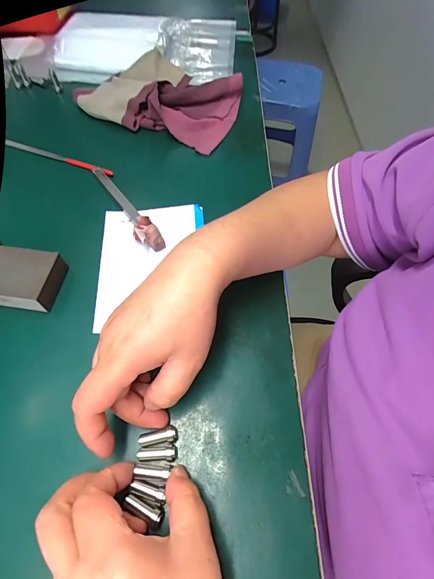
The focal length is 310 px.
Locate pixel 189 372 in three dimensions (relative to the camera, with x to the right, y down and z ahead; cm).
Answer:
(-1.8, 5.4, 20.5)

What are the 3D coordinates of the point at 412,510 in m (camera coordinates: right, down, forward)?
(0.102, 0.115, 0.164)

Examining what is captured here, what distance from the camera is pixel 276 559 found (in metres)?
0.199

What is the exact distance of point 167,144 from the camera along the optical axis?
1.332 feet

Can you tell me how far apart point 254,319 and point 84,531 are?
0.609 ft

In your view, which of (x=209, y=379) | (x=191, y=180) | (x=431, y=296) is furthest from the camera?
(x=191, y=180)

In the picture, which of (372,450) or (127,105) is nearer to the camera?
(372,450)

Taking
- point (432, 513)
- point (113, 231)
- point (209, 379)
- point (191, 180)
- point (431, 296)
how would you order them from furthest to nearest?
point (191, 180) > point (113, 231) > point (209, 379) > point (431, 296) > point (432, 513)

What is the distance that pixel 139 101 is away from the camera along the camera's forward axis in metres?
0.410

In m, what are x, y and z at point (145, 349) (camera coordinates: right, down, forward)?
(-0.042, 0.036, 0.187)

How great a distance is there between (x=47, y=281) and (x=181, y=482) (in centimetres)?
19.7

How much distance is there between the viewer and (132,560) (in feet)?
0.499

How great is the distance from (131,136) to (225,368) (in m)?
0.333

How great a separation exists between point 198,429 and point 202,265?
0.411ft

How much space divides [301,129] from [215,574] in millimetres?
1364

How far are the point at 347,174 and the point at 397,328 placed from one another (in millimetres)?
153

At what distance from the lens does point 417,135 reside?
246mm

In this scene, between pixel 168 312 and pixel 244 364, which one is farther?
pixel 244 364

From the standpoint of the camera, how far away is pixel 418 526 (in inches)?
6.26

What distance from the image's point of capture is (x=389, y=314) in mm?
216

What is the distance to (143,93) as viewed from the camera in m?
0.411

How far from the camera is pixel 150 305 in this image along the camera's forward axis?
196 millimetres

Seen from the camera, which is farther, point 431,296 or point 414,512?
point 431,296
